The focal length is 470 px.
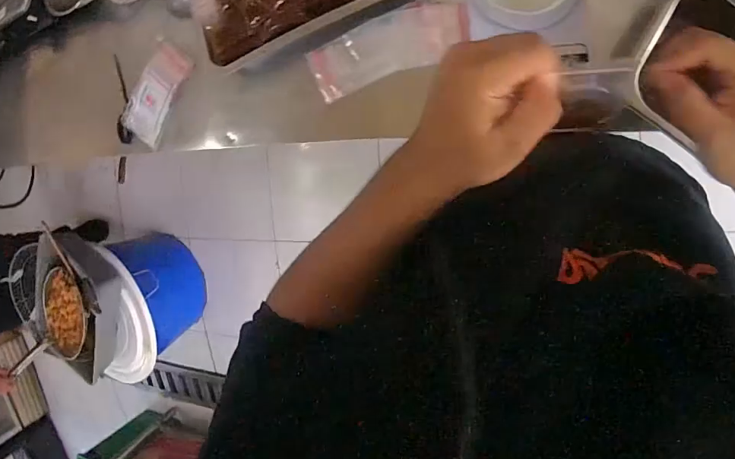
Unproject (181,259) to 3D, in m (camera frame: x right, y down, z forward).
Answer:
(-0.741, 0.130, 1.754)

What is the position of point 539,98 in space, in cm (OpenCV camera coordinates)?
(9.9, -7.5, 25.1)

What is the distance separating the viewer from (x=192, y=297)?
186.2 cm

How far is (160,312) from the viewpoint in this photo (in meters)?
1.898

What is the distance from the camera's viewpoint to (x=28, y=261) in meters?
1.387

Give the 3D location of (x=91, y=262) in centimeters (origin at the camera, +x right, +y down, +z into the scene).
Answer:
(-92.4, 13.0, 135.8)

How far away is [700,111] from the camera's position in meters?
0.220

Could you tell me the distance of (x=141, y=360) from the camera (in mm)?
1446

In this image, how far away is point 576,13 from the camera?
448 mm

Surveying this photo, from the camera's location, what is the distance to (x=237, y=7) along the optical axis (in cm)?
53.7

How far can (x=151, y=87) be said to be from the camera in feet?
2.064

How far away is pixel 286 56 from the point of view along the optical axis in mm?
564
